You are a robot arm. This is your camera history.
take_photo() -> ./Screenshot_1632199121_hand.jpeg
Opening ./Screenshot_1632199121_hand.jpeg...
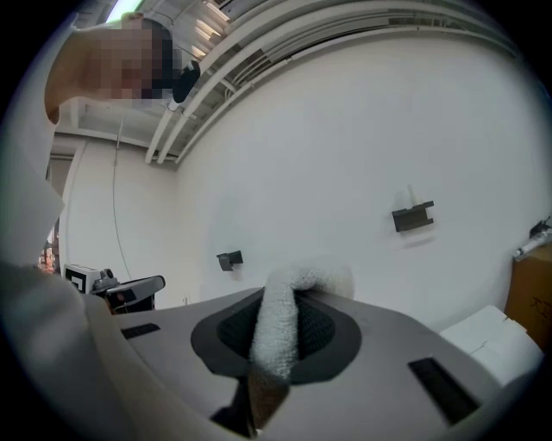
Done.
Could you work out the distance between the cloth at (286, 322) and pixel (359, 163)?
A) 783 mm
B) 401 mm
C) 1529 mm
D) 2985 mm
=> A)
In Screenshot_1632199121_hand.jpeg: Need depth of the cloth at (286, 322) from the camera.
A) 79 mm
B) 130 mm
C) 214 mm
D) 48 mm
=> A)
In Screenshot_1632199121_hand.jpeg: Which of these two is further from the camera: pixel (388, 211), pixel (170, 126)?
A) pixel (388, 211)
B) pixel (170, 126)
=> B)
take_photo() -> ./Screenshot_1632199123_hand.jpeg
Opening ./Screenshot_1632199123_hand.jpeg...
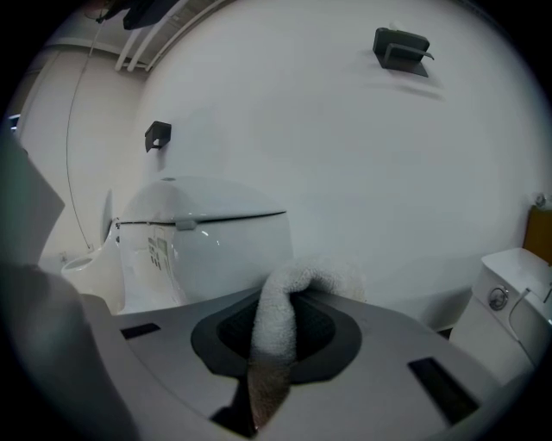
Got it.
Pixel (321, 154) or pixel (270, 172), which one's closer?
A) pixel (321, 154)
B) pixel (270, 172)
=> A)
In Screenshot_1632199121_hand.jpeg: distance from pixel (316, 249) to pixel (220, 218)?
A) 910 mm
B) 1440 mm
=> A)
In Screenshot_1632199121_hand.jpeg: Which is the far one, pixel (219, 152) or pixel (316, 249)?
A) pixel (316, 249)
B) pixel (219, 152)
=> B)
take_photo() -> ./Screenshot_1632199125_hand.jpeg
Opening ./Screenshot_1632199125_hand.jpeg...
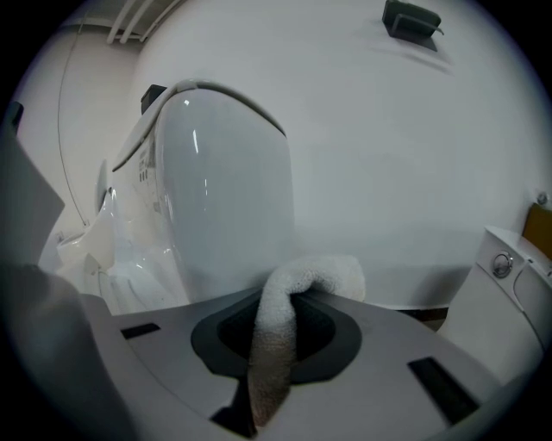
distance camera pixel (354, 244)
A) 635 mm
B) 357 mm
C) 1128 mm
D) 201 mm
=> B)
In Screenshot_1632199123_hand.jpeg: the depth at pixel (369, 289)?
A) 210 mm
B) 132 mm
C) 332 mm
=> C)
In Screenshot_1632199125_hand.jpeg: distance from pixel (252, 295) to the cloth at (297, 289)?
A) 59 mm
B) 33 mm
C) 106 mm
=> B)
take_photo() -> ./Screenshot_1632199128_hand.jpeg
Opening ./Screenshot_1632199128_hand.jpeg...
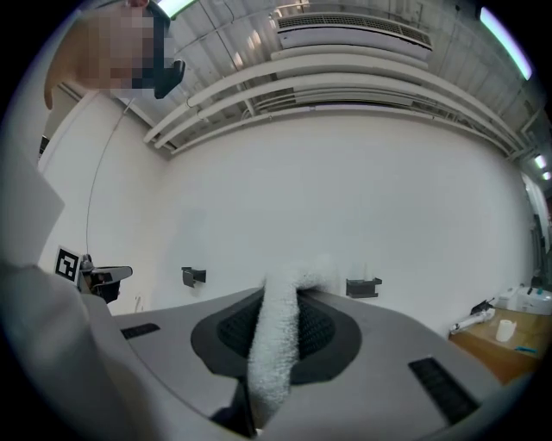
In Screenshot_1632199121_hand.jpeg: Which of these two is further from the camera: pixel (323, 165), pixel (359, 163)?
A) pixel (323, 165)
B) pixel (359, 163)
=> A)
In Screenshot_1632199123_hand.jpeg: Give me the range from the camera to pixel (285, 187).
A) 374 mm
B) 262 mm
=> A)
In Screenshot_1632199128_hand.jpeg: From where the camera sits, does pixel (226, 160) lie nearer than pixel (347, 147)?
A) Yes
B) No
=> B)
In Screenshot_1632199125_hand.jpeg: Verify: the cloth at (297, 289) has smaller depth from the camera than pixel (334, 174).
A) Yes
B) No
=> A)
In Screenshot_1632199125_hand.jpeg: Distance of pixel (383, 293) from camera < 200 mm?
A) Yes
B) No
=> B)
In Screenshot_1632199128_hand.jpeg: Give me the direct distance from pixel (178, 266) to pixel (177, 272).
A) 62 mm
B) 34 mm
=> A)
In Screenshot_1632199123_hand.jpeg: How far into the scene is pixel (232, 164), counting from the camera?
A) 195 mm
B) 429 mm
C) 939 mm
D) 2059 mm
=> B)
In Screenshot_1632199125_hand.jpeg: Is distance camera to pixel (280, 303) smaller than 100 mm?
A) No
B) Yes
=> B)
